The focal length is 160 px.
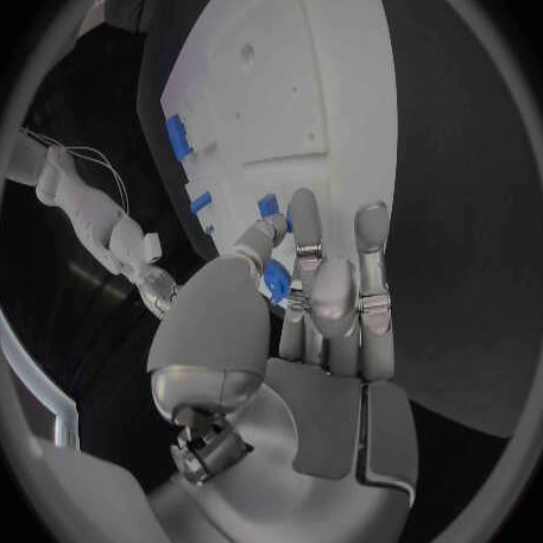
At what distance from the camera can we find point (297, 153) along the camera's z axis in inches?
4.62

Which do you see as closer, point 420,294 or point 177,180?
point 420,294

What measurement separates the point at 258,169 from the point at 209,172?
0.121 metres

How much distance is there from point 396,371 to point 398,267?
0.540 feet

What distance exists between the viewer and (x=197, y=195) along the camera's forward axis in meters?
0.294

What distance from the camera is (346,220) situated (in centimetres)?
12.9

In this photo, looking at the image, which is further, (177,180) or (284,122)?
(177,180)

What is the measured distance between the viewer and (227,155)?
185 mm

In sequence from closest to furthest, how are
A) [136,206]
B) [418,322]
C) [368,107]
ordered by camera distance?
[368,107], [418,322], [136,206]

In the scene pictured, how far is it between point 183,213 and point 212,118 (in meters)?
0.431

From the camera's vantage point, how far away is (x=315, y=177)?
126 mm

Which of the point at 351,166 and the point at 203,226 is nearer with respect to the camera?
the point at 351,166

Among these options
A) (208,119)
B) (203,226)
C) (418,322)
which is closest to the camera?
(418,322)

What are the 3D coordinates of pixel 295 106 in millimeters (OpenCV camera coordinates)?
(17, -98, 95)

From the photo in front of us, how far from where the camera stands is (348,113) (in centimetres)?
8.1

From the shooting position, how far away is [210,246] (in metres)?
0.479

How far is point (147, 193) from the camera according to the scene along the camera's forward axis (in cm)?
94.6

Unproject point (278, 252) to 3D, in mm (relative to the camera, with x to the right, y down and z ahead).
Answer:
(10, -22, 227)

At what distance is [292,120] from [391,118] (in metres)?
0.071

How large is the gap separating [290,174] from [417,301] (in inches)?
6.16

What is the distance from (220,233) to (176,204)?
374mm

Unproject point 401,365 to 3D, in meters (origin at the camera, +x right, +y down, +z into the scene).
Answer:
(0.185, 0.110, 0.172)

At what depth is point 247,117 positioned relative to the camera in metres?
0.127
